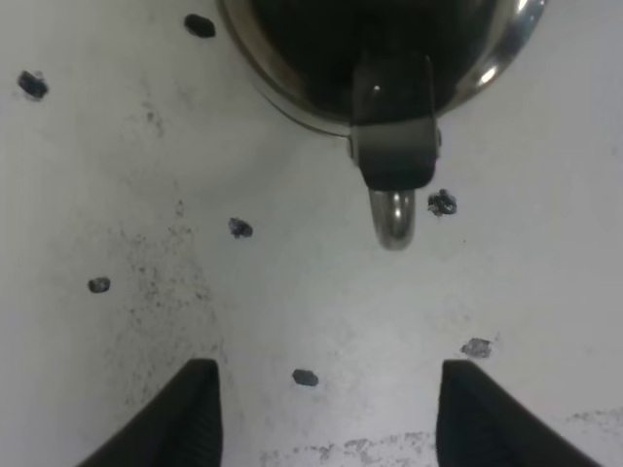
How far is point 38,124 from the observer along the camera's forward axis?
0.23 meters

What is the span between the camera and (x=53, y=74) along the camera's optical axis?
0.22 meters

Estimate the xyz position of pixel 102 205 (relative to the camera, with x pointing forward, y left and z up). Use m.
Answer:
(0.230, 0.080, 0.010)

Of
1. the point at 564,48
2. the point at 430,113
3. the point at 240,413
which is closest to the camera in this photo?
the point at 430,113

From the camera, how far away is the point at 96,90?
221 mm

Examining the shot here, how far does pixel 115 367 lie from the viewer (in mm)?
246

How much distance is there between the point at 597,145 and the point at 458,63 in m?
0.12

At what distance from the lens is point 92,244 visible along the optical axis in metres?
0.23

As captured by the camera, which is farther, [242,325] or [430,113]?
[242,325]

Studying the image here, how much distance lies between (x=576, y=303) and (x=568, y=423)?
2.01 inches

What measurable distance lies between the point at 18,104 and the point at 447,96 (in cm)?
17.0

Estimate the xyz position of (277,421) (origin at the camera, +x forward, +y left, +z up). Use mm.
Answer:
(248, 14, -79)

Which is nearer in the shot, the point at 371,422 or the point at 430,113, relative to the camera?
the point at 430,113

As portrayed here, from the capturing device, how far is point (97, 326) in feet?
0.80

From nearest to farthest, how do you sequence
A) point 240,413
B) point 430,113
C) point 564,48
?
point 430,113 < point 564,48 < point 240,413

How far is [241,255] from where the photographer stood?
232mm

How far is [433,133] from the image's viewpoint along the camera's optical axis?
0.396ft

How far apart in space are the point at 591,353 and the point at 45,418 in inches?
8.87

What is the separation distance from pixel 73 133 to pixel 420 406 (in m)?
0.17

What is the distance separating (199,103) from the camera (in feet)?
0.72

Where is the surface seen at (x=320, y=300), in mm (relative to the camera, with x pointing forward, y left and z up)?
(235, -4, -27)

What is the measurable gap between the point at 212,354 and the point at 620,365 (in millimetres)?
162
